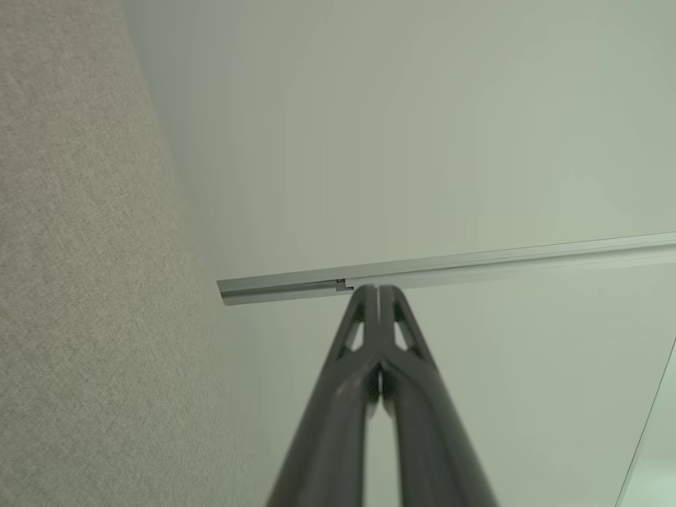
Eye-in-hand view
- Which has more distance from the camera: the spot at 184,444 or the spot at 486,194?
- the spot at 486,194
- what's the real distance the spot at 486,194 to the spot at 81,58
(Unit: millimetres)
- 602 millimetres
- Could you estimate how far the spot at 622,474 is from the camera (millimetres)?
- 1097 millimetres
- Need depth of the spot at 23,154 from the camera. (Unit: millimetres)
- 215 millimetres
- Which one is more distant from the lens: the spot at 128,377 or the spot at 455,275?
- the spot at 455,275
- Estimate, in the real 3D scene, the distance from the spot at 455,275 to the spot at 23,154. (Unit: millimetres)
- 693 millimetres
